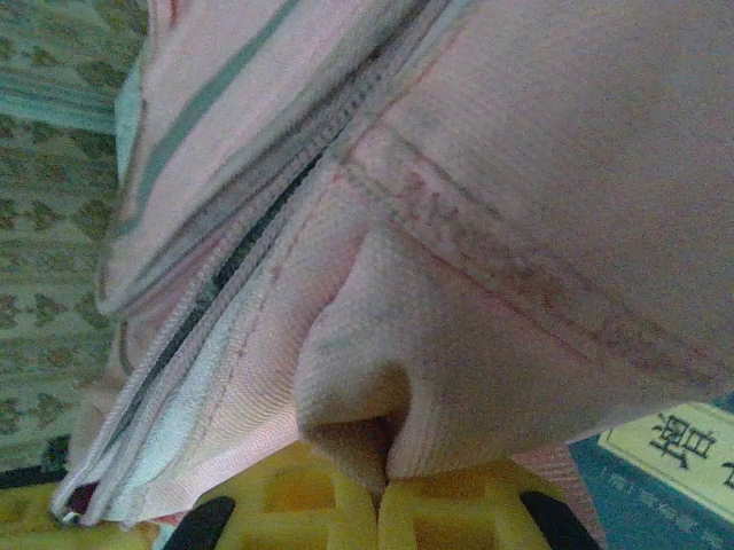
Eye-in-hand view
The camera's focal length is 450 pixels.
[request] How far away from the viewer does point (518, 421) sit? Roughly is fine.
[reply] Around 0.07 m.
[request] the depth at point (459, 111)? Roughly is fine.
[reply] Around 0.06 m.
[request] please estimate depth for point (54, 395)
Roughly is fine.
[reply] Around 0.62 m.
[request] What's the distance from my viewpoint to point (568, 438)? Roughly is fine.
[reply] Around 0.08 m.
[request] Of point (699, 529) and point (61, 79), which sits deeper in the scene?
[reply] Point (61, 79).
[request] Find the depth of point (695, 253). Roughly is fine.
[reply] Around 0.07 m.
